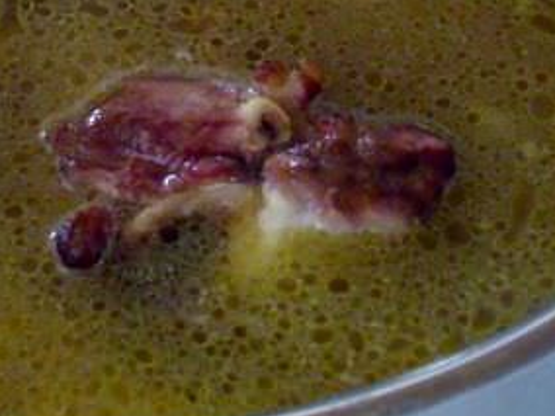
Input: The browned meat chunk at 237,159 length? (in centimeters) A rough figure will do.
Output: That's around 8 cm.
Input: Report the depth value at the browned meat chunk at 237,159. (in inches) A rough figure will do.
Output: That's 22 in.
